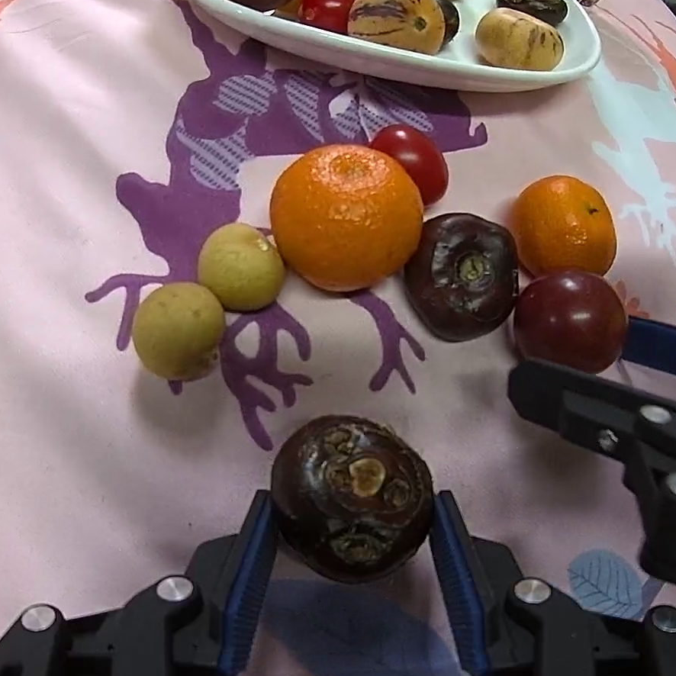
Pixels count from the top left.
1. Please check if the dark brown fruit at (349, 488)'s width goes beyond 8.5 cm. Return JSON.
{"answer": false}
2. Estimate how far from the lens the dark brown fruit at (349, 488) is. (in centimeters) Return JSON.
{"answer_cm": 10.9}
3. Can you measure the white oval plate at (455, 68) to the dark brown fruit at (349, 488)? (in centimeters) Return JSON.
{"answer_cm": 16.1}
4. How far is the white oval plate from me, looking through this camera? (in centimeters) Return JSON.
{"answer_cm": 15.2}
